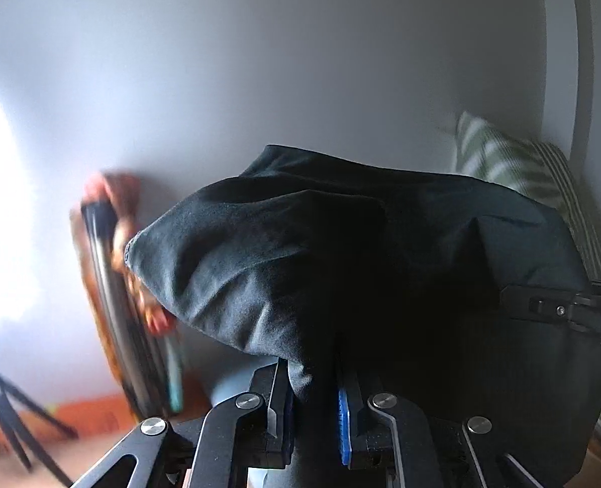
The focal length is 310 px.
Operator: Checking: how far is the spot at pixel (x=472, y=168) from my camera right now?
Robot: 17.3 inches
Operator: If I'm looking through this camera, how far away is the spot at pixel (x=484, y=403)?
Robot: 4.9 inches
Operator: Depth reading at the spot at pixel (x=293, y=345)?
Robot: 3.5 inches
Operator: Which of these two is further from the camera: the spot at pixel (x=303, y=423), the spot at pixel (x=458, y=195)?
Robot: The spot at pixel (x=458, y=195)
